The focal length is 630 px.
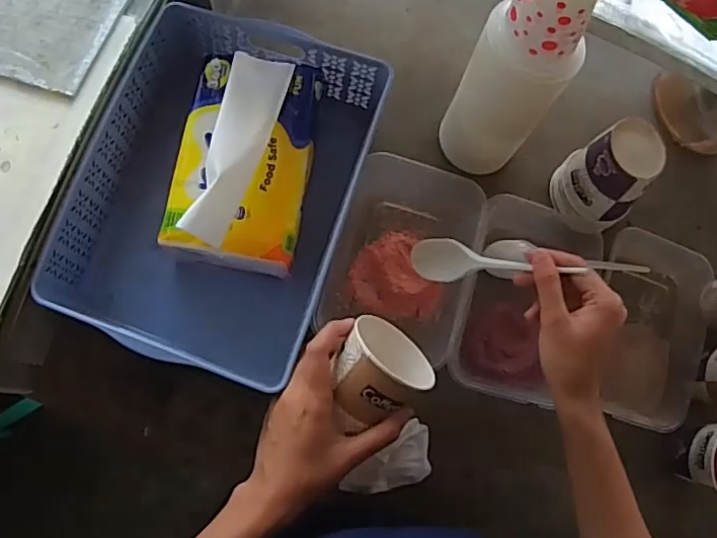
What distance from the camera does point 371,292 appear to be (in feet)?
1.776

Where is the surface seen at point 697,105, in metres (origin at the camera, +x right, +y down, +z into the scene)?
(0.361, -0.167, 0.573)

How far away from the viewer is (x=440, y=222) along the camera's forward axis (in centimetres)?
55.5

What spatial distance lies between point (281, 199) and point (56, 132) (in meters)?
0.191

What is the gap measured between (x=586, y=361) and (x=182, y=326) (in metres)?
0.323

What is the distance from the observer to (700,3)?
264mm

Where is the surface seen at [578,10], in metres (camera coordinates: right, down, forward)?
(0.135, -0.153, 0.336)

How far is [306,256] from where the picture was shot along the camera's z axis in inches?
21.78

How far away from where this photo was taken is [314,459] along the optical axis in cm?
40.8

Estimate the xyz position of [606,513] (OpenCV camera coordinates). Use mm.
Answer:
(179, 174, 395)

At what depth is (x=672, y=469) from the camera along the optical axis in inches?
21.48

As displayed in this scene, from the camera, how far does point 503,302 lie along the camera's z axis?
0.546m

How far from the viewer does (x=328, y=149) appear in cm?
58.7

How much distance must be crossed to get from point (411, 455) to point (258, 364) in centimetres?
14.9

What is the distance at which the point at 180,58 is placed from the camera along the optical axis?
0.523 metres
